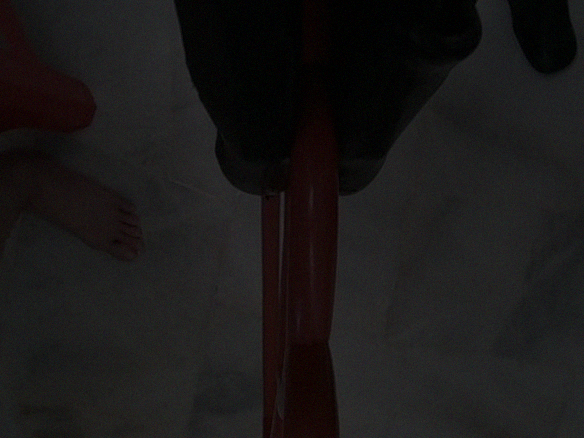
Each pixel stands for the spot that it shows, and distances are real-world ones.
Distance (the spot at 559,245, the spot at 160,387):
655 mm
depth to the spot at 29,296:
664 mm
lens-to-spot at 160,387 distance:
679 mm
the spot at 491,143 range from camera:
639 mm
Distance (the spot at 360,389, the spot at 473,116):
450 mm
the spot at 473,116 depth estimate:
635 mm
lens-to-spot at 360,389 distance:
676 mm
